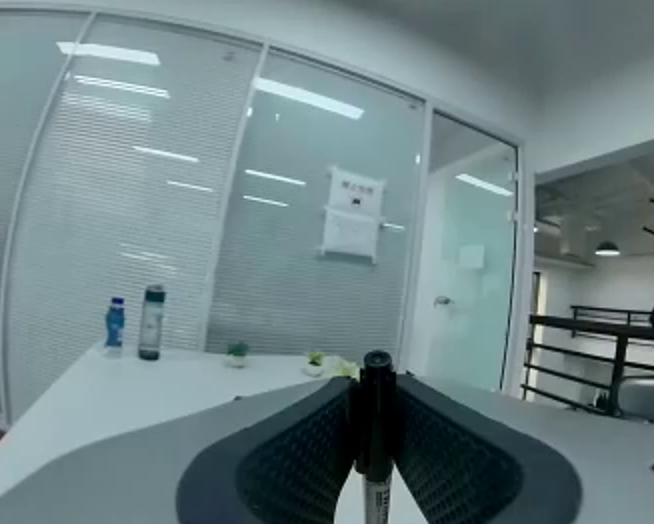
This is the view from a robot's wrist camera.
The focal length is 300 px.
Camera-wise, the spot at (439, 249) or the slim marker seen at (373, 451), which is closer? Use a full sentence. In this photo, of the spot at (439, 249) and the slim marker seen at (373, 451), the one closer to the camera is the slim marker seen at (373, 451).
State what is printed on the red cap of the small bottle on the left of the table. The small bottle's cap is blue, not red.
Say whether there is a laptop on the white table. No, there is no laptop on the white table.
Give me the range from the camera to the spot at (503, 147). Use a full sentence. From where the picture was taken, the spot at (503, 147) is about 2.087 m away.
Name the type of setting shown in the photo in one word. Office
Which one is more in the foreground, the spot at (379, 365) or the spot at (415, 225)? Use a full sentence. In the comparison between the spot at (379, 365) and the spot at (415, 225), the closer to the camera is the spot at (379, 365).
